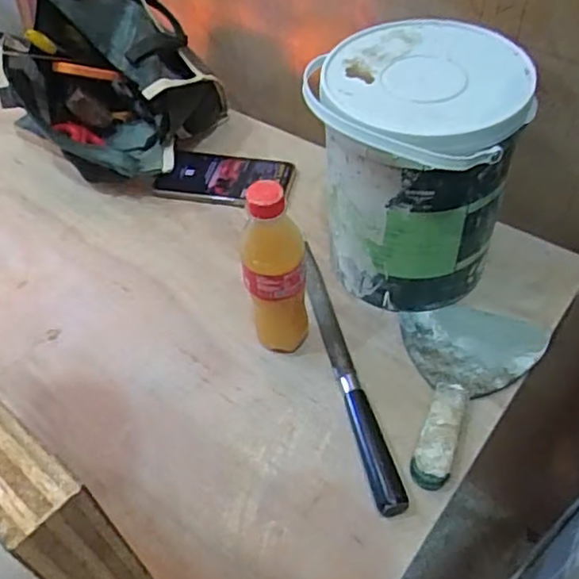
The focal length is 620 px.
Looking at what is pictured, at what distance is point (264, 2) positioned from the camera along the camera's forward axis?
2.618 feet

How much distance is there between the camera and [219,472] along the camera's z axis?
0.526 metres

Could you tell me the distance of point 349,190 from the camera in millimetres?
532

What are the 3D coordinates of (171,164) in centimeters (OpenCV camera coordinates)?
(-13.8, -14.6, 72.5)

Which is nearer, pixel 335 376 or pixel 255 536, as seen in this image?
pixel 255 536

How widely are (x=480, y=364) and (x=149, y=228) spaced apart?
0.395 m

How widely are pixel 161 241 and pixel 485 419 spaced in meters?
0.394

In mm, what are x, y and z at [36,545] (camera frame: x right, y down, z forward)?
(-56, 57, 137)

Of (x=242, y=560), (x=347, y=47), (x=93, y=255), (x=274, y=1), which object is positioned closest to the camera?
(x=242, y=560)

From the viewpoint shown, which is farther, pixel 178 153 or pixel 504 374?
pixel 178 153

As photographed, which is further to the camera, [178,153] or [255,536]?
[178,153]

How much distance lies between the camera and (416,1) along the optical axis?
2.069 feet

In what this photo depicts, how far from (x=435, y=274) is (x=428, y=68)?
18.0 centimetres

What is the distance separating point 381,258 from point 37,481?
460 mm

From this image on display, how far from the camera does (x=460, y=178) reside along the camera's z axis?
485 mm

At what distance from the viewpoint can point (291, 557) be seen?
48.2 cm

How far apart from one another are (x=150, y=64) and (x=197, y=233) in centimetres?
19.9

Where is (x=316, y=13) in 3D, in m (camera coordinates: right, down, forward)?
(0.033, -0.332, 0.744)

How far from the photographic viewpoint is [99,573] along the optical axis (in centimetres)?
16.7

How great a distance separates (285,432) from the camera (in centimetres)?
54.5

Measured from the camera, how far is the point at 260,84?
88.3cm

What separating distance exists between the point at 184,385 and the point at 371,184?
255 mm

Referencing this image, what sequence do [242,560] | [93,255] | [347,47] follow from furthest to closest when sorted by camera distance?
[93,255] → [347,47] → [242,560]
